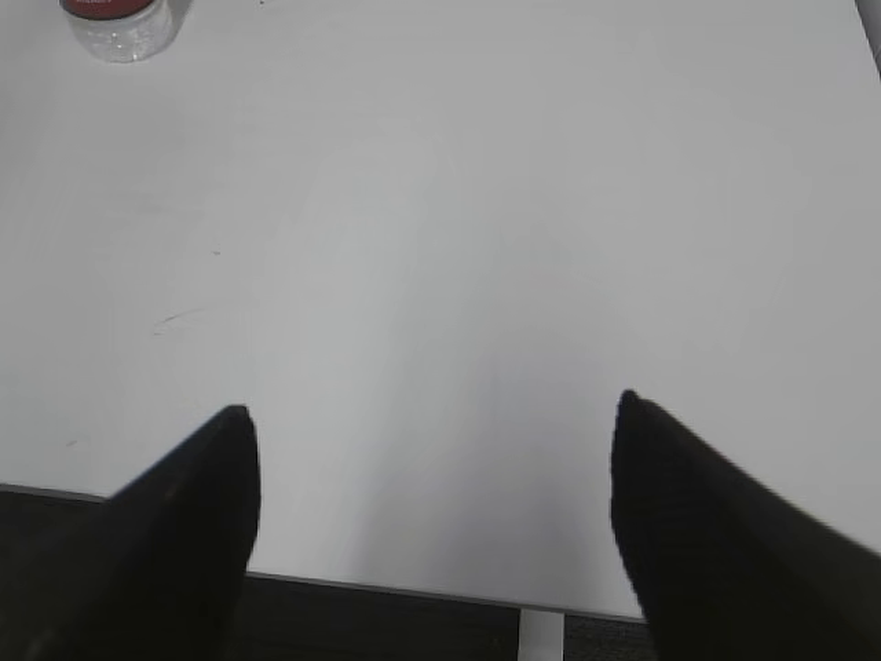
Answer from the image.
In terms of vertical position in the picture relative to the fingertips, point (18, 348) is further up.
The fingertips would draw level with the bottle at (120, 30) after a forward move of 0.374 m.
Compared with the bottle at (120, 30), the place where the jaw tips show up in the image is lower.
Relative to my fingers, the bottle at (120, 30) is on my left.
